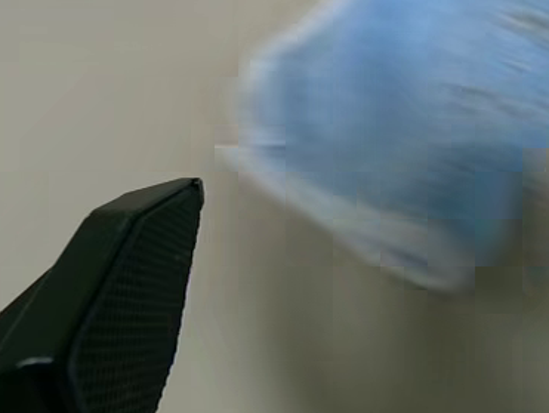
Q1. What's the depth to the surface at (x=139, y=267), in meters?
A1. 0.077

Q2. camera to the surface at (x=65, y=259) distance pls
In meters, please.
A2. 0.072

Q3. Depth estimate for the surface at (x=91, y=279), please. In meters, please.
A3. 0.069

Q4. What distance is the surface at (x=119, y=279) from the camera at, in meters?
A4. 0.071

Q5. Compute the depth of the surface at (x=142, y=250) in camera coordinates. In meters, please.
A5. 0.077

Q6. I want to know how far the surface at (x=85, y=244) is from the camera. In meters, please.
A6. 0.074

Q7. distance the surface at (x=119, y=279) and the surface at (x=139, y=267)
In meters, please.
A7. 0.006

